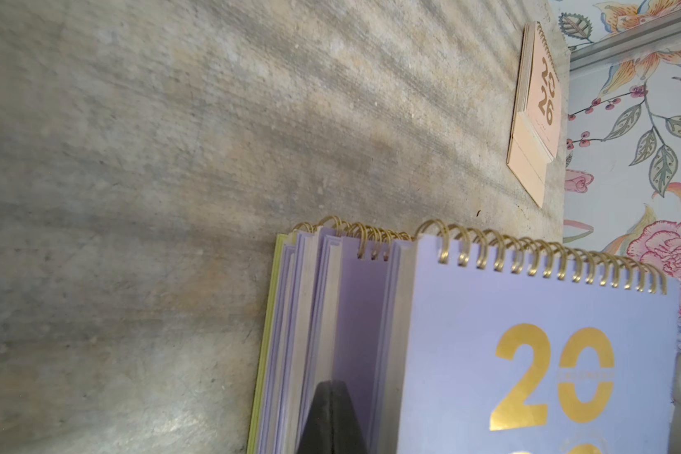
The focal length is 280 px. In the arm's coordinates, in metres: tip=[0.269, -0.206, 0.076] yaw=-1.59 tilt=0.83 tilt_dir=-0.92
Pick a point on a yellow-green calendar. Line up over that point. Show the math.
Yellow-green calendar: at (269, 344)
Going straight down, the gripper lands at: (281, 365)
Offset right in the image ≈ 0.004 m
Offset up in the image ≈ 0.003 m
Image right, in the arm's axes = (cos(yaw), sin(yaw)) = (cos(-1.59), sin(-1.59)) = (-0.019, -1.000)
Image up, in the arm's axes = (-sin(yaw), cos(yaw)) = (1.000, -0.019)
Move = offset right × image right + offset up × image up = 0.004 × (-0.019, -1.000) + 0.003 × (1.000, -0.019) = (0.003, -0.004) m
Target = tip + move = (0.269, -0.206) + (0.003, -0.004) = (0.272, -0.210) m
Length of the move = √(0.003² + (-0.004)²) = 0.005 m
Lined up before moving (within 0.02 m)? 0.005 < 0.02, so yes
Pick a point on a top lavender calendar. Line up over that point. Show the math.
Top lavender calendar: at (540, 365)
Going straight down, the gripper lands at: (281, 365)
Offset right in the image ≈ 0.084 m
Offset up in the image ≈ 0.001 m
Image right, in the arm's axes = (cos(yaw), sin(yaw)) = (cos(-1.59), sin(-1.59)) = (-0.019, -1.000)
Image up, in the arm's axes = (-sin(yaw), cos(yaw)) = (1.000, -0.019)
Move = offset right × image right + offset up × image up = 0.084 × (-0.019, -1.000) + 0.001 × (1.000, -0.019) = (-0.001, -0.084) m
Target = tip + move = (0.269, -0.206) + (-0.001, -0.084) = (0.268, -0.290) m
Length of the move = √((-0.001)² + (-0.084)²) = 0.084 m
Lined up before moving (within 0.02 m)? 0.084 ≥ 0.02, so no
